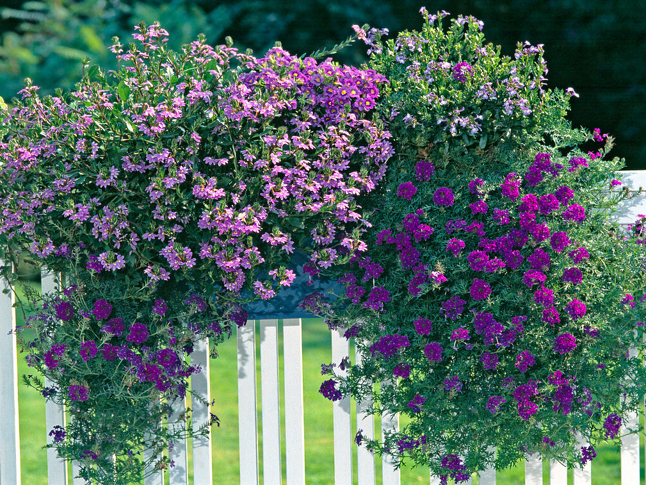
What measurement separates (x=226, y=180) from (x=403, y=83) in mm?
781

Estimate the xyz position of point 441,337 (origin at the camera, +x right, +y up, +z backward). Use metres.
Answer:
(0.42, -0.34, -4.97)

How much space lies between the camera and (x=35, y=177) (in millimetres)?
4918

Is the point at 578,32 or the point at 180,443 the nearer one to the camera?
the point at 180,443

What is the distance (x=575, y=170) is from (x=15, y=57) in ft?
37.8

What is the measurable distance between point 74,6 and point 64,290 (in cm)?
1241

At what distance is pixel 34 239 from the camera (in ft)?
16.1

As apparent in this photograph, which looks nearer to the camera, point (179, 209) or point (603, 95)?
point (179, 209)

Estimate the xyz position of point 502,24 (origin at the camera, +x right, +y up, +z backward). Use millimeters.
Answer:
(1947, 2371, -15104)

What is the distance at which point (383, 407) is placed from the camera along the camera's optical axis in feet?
17.4

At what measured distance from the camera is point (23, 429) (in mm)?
10188

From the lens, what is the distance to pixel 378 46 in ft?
17.1

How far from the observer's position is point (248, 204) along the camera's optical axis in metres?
4.79

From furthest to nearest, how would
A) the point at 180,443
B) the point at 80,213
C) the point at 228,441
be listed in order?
the point at 228,441 → the point at 180,443 → the point at 80,213

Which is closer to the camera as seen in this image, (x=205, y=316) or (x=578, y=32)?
(x=205, y=316)

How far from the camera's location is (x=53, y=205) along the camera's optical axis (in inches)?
188

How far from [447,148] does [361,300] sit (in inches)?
26.0

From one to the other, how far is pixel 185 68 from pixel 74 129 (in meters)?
0.55

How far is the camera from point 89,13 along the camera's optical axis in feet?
55.0

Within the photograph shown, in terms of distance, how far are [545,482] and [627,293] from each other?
3.32 meters

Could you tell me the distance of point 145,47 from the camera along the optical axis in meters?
4.92

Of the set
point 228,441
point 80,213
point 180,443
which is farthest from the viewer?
point 228,441

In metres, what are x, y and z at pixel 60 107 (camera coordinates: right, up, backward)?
(-0.93, 0.48, -4.92)
